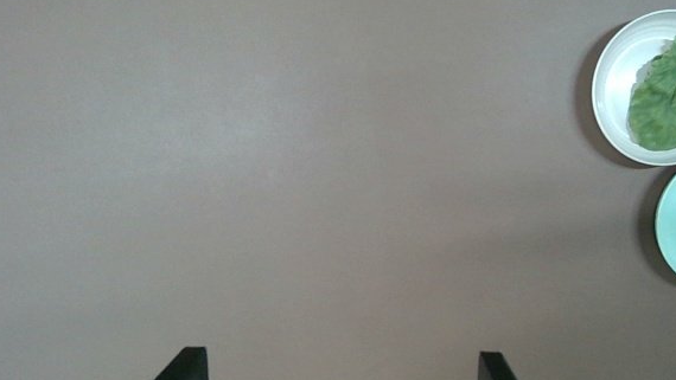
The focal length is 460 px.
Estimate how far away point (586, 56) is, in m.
0.611
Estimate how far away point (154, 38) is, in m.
0.608
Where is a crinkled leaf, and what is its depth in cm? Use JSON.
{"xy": [668, 109], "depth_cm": 60.5}
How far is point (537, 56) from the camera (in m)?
0.611
